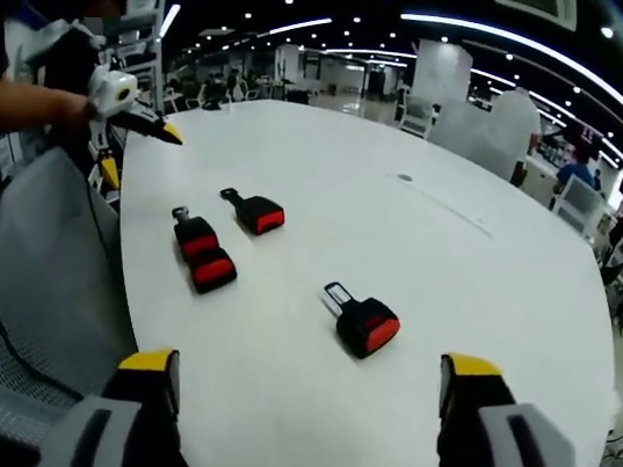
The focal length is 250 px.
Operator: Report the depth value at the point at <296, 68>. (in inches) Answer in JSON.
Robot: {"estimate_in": 218.5}
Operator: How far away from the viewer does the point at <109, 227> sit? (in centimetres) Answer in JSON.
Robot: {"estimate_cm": 32.1}
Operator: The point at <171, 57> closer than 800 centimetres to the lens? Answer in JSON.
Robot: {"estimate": true}
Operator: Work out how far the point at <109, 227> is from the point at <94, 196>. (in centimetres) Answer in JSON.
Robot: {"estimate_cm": 7.0}
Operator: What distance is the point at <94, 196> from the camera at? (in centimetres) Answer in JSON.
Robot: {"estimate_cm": 30.7}
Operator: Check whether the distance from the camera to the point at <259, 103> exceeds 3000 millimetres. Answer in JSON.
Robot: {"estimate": false}
